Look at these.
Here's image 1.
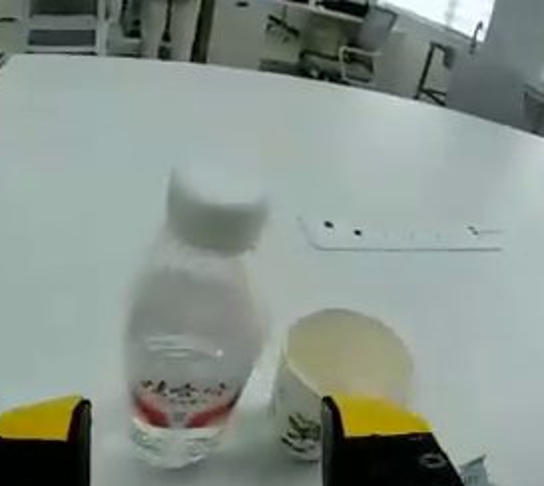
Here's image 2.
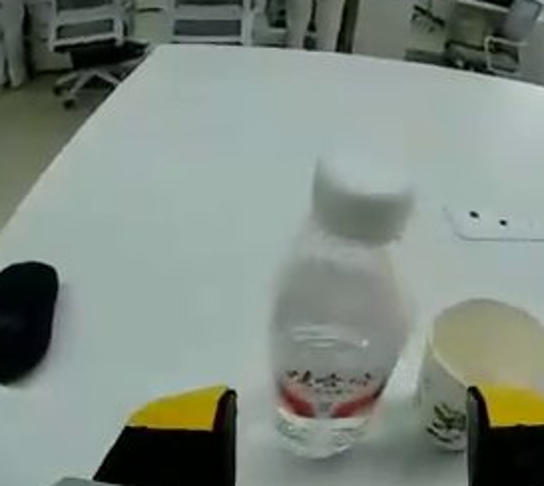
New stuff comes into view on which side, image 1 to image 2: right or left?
Left.
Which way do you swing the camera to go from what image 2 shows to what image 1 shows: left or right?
Right.
